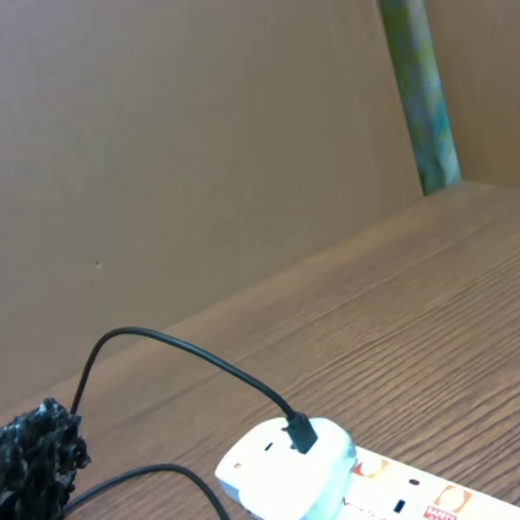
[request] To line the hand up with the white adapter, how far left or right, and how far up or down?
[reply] 16 mm to the left, 155 mm down
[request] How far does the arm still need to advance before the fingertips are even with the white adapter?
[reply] around 115 mm
